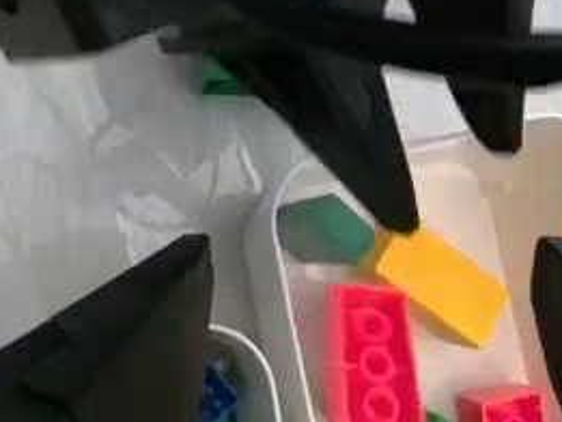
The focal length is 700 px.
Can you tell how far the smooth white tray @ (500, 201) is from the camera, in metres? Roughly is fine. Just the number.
0.34
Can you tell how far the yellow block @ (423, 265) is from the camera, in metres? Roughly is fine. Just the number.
0.30
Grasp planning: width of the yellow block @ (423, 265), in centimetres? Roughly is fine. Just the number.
3
